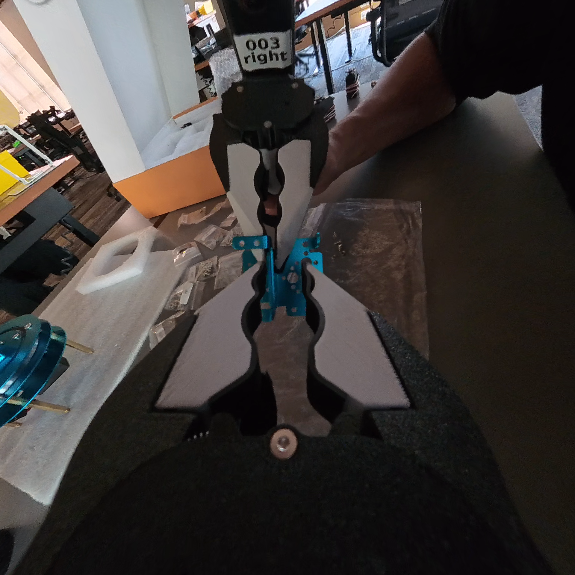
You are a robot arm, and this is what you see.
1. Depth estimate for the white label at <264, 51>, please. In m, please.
0.173 meters
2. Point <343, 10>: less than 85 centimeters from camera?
No
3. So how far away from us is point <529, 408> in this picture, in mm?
150 millimeters
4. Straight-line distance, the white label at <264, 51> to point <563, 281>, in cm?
28.1 centimeters
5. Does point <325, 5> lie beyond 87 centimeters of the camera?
Yes
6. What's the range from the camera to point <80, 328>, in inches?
14.0 inches
